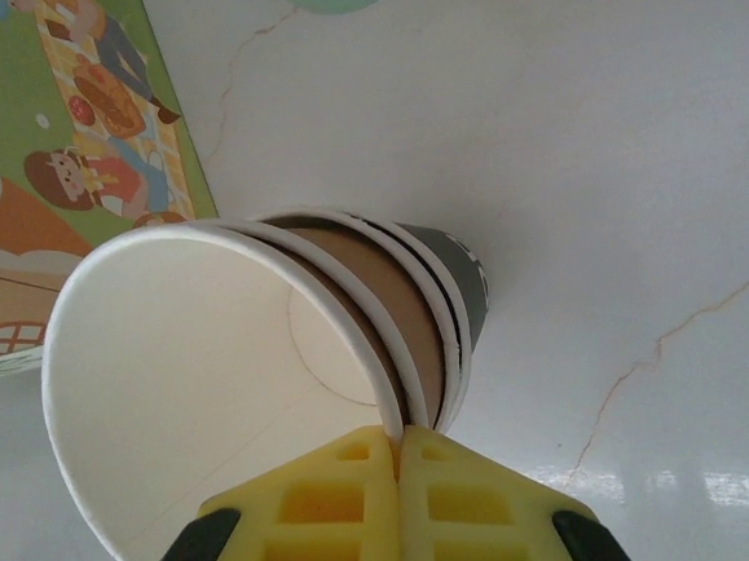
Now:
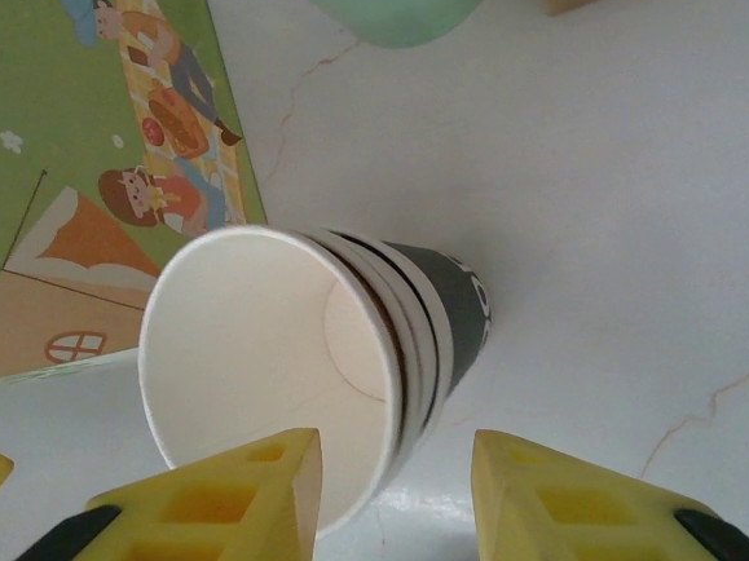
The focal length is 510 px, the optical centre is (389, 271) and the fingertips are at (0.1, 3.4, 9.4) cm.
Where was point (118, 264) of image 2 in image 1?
[53, 250]
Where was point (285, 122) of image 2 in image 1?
[224, 97]
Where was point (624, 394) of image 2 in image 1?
[578, 346]
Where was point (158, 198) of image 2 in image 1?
[93, 180]
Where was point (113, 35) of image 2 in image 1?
[27, 7]
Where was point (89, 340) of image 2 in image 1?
[27, 330]
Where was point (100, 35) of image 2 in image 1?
[12, 7]
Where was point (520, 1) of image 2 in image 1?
out of view
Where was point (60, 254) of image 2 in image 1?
out of view
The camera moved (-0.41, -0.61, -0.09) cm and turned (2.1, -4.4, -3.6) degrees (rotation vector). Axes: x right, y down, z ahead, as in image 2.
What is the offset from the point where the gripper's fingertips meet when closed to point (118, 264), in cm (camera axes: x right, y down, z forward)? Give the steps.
In image 1: (53, 250)
Lens distortion: small
Corrected for the turn = (53, 250) rotated by (-2.1, 4.4, 3.6) degrees = (108, 250)
Parallax in y = 250 - 264 = -14 px
Pixels from centre = 250 - 271 = -21 px
Depth = (focal length × move down - pixels from centre × move ahead) / parallax = (510 × (-0.61) - (-21) × (-0.09)) / (-14) = (-311.1 - 1.89) / (-14) = -312.99 / (-14) = 22.4 cm
Right of the camera = (x - centre x) × depth / focal length = (118 - 389) × 22.4 / 510 = -11.9 cm
Down from the camera = (y - centre y) × depth / focal length = (264 - 271) × 22.4 / 510 = -0.3 cm
From the fingertips = (right, down, depth) - fingertips = (-11.9, -0.3, 22.4) - (0.1, 3.4, 9.4) = (-12.0, -3.7, 13.0) cm
Between the fingers? no
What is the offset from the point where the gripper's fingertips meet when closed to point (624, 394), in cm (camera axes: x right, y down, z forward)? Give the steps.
In image 1: (578, 346)
Lens distortion: small, but the point shifts too little to triangulate reliably
Depth ≈ 23.2 cm
Right of the camera ≈ 10.8 cm
Down from the camera ≈ 5.7 cm
From the fingertips = (right, down, depth) - fingertips = (10.8, 5.7, 23.2) - (0.1, 3.4, 9.4) = (10.7, 2.3, 13.8) cm
Between the fingers? no
